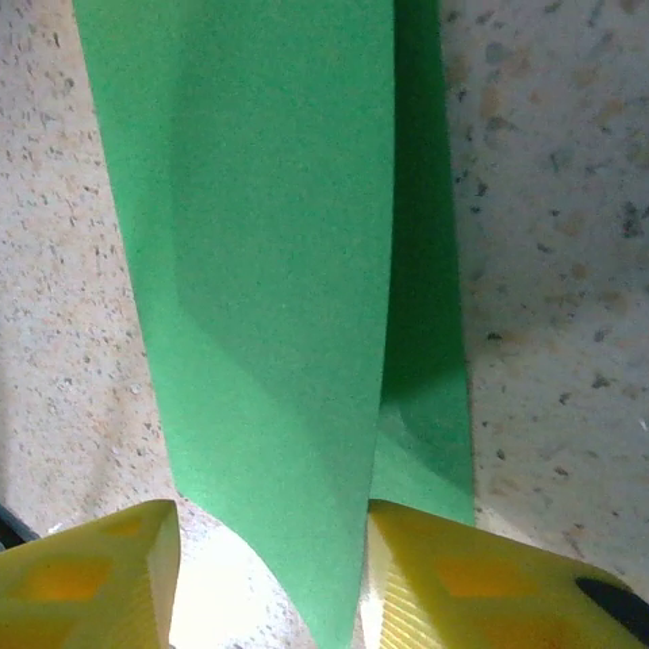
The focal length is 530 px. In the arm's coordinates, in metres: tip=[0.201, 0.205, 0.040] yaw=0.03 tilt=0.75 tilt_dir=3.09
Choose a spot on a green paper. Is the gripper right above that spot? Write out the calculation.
Green paper: pixel (245, 114)
Spot straight below the gripper: (360, 450)
Gap right in the picture: about -0.031 m
Gap up in the picture: about 0.067 m
Picture right, in the arm's axes = (cos(yaw), sin(yaw)) = (cos(0.03), sin(0.03)) = (1.000, 0.030)
Picture up, in the arm's axes = (-sin(yaw), cos(yaw)) = (-0.030, 1.000)
Move = gap right * picture right + gap up * picture up = -0.031 * (1.000, 0.030) + 0.067 * (-0.030, 1.000) = (-0.033, 0.066) m
Target = tip + move = (0.201, 0.205) + (-0.033, 0.066) = (0.168, 0.271) m
Length of the move = sqrt((-0.033)^2 + 0.066^2) = 0.074 m
Lined up (within 0.02 m)? 0.074 >= 0.02, so no
